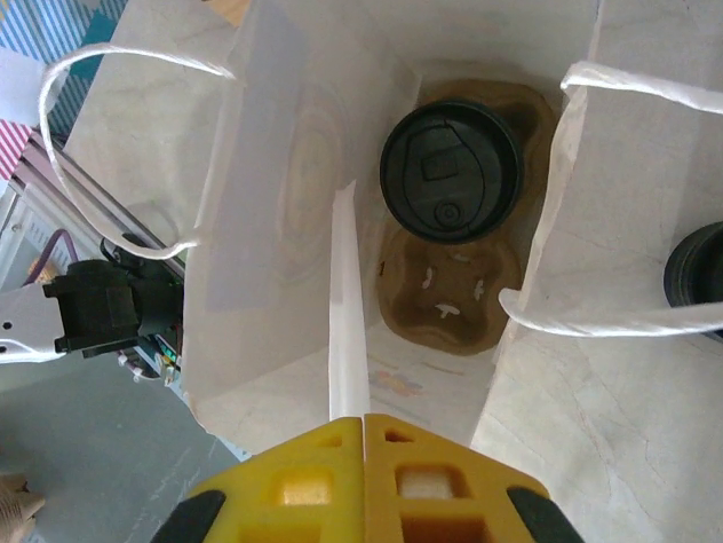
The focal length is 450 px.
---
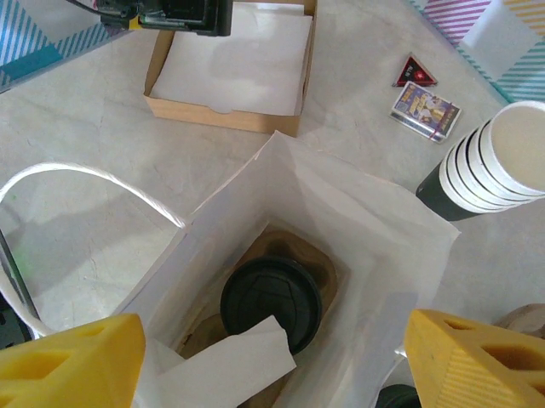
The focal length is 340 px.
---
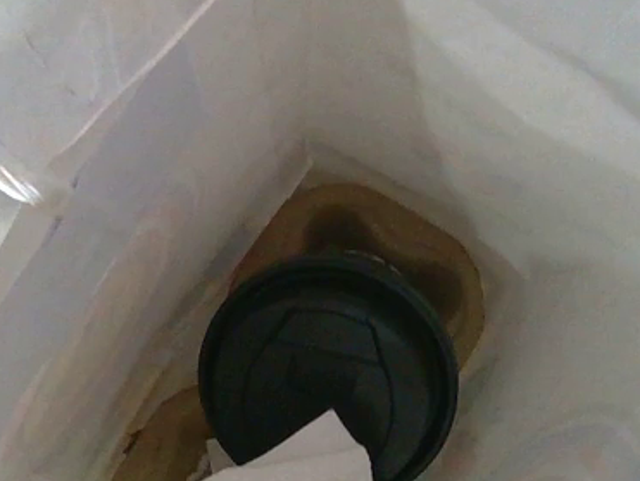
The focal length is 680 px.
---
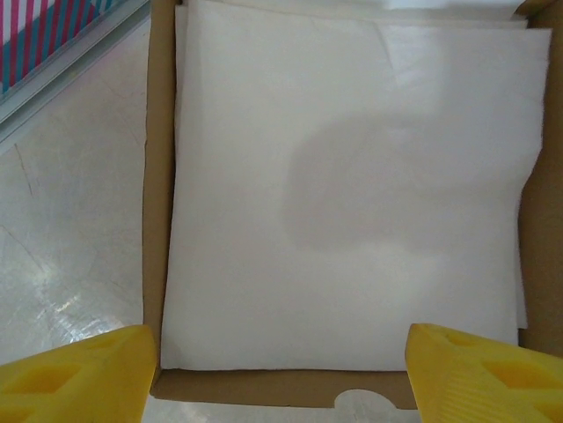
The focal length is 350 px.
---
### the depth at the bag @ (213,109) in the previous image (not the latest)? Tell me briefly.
Somewhere near 0.14 m.

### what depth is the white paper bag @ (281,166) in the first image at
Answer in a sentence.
The depth is 0.22 m.

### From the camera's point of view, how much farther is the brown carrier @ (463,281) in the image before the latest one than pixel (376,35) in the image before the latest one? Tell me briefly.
0.17 m.

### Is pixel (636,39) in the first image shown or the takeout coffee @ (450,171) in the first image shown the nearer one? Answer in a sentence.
That would be the takeout coffee @ (450,171) in the first image shown.

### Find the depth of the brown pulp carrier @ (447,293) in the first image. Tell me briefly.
Depth: 0.41 m.

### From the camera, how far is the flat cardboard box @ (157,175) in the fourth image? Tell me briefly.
Approximately 0.17 m.

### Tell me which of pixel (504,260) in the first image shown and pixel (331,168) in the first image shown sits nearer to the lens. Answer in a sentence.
Pixel (331,168) in the first image shown is closest.

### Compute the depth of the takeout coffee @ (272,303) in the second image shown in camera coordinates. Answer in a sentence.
Its depth is about 0.28 m.

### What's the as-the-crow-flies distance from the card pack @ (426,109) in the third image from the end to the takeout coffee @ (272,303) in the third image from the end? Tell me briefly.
Approximately 0.38 m.

